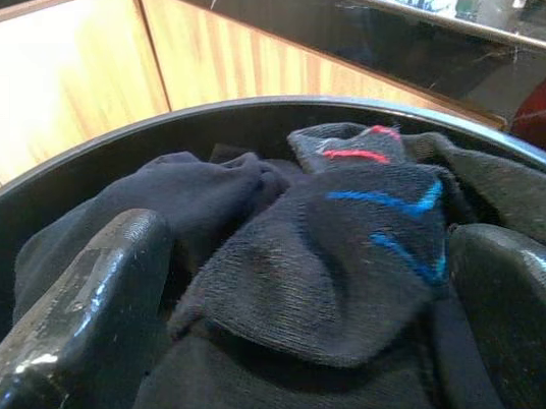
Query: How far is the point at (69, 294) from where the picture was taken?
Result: 0.07 m
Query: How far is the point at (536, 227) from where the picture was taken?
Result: 0.12 m
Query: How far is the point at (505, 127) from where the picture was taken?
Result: 0.48 m
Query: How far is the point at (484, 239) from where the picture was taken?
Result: 0.09 m
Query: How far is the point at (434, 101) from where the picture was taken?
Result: 0.54 m
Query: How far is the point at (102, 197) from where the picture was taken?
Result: 0.14 m
